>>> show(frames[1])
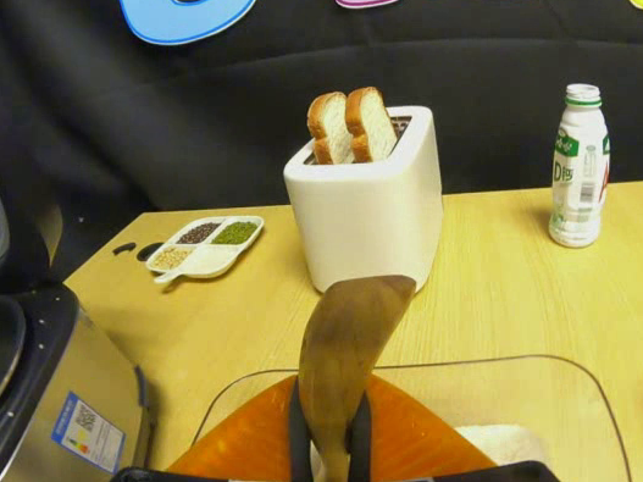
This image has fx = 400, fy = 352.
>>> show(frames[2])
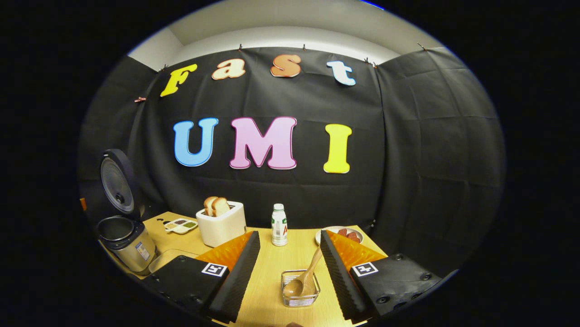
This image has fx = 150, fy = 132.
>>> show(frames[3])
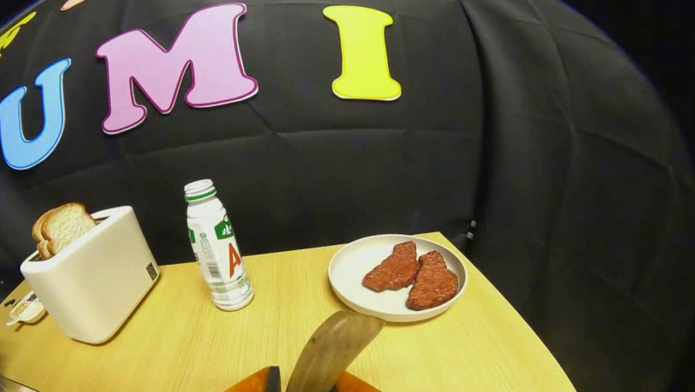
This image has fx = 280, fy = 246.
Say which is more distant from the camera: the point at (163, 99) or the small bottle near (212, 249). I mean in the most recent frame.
The point at (163, 99).
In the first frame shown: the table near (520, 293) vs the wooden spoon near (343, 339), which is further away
The table.
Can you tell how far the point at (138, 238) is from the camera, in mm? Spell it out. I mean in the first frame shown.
Six hundred sixty-five millimetres.
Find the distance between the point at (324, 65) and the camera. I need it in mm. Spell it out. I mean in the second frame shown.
Eight hundred fifteen millimetres.
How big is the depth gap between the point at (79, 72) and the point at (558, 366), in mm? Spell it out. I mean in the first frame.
Three hundred thirty-one millimetres.
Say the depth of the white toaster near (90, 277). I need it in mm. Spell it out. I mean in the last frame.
Two hundred thirty-three millimetres.
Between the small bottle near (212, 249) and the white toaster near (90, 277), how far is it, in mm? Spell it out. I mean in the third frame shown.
Two hundred millimetres.
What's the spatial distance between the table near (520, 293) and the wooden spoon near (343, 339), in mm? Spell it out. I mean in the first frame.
Three hundred thirty-four millimetres.
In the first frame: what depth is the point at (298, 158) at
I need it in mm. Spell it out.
Three hundred ninety-two millimetres.
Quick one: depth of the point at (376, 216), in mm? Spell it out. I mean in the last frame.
Six hundred eighty-eight millimetres.
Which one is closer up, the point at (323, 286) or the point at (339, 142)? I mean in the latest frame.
The point at (323, 286).
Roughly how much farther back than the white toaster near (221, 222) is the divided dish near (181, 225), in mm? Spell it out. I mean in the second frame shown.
Eighty-eight millimetres.
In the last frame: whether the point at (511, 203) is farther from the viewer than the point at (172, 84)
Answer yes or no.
Yes.
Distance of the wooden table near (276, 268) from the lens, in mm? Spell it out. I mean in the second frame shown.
Three hundred seventy-four millimetres.
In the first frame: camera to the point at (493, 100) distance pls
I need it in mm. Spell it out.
Five hundred seventy-eight millimetres.
